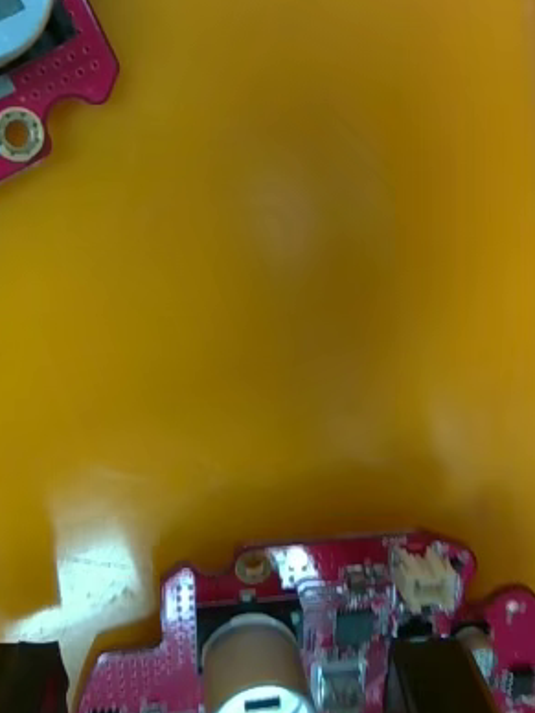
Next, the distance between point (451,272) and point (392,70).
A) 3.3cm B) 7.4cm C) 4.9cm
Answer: A
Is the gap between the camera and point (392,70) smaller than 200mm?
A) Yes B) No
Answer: A
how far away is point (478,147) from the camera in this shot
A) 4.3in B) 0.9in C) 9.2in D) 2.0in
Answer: A
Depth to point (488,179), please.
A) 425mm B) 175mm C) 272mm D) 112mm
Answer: D
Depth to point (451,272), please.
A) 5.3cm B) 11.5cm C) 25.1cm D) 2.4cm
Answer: B
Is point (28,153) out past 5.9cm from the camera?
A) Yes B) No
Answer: A
